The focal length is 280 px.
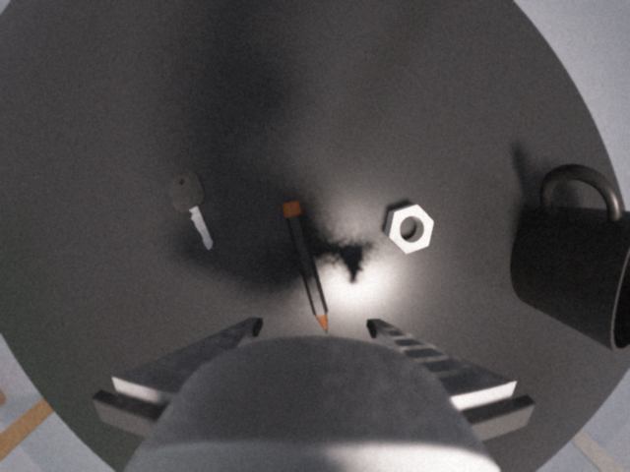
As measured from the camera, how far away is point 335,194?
0.168 meters

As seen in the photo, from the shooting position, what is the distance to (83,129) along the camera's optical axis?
0.521 ft

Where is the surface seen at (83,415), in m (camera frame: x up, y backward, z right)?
(-0.214, -0.195, -0.276)

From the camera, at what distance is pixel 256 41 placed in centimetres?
15.5

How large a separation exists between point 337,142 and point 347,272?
3.26 inches

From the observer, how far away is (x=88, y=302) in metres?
0.177

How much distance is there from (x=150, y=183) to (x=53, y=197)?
117mm

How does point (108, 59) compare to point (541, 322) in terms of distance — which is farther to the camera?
point (541, 322)

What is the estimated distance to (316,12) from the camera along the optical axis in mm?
152

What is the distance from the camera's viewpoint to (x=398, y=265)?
17.4cm

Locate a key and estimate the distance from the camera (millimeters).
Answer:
(191, 201), 165 millimeters

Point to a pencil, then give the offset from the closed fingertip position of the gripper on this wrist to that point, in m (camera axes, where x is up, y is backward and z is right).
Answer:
(306, 262), offset (0.029, -0.026, -0.005)

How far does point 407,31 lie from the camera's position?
6.06 inches

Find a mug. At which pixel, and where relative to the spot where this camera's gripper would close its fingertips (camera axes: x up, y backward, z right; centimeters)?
(577, 261), offset (3.0, 3.0, 15.2)

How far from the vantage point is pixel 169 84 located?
0.157 m

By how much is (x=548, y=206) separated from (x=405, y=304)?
126 millimetres

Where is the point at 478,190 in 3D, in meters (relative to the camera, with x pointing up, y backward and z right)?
(0.032, -0.168, 0.115)

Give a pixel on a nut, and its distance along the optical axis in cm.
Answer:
(419, 232), 16.5 cm

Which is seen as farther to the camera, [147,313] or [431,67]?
[147,313]

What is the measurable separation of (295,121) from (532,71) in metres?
0.211
